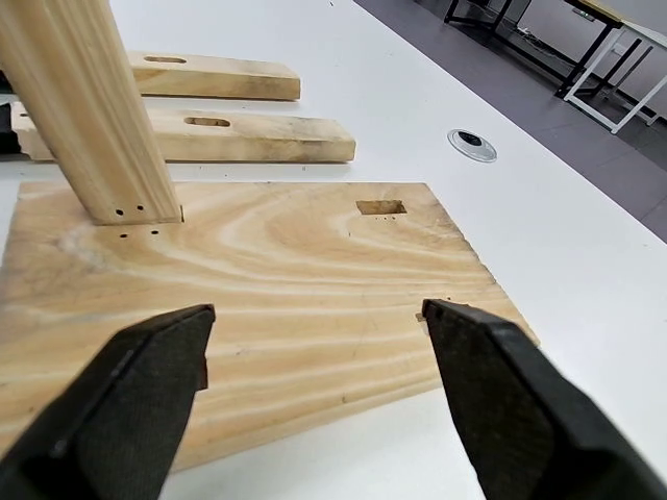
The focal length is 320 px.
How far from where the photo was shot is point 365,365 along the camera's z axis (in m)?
0.146

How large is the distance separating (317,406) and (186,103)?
0.850 ft

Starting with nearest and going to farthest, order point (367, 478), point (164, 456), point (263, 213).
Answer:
point (164, 456), point (367, 478), point (263, 213)

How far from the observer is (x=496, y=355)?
6.3 cm

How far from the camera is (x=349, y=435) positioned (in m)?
0.141

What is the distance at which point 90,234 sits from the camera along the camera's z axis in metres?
0.154

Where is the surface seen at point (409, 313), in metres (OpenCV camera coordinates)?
(0.043, 0.020, 0.168)

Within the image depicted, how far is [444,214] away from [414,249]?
0.053 metres

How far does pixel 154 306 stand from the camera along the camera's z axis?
14.0 centimetres

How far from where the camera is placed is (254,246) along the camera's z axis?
17.2 centimetres

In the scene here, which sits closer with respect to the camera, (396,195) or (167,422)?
(167,422)

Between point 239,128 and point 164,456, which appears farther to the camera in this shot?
point 239,128

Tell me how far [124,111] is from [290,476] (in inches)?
6.35

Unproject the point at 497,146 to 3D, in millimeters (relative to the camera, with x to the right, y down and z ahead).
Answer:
(182, -140, 342)

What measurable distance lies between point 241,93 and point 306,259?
0.195 meters

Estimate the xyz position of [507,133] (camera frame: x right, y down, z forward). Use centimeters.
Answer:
(20.5, -16.3, 36.4)

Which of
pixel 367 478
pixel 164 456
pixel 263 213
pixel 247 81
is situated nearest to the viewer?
pixel 164 456

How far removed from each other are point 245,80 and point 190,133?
0.343ft

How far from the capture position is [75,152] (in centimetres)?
13.0

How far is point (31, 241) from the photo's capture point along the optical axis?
0.145m

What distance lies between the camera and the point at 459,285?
0.619 ft

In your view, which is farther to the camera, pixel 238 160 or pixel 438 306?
pixel 238 160
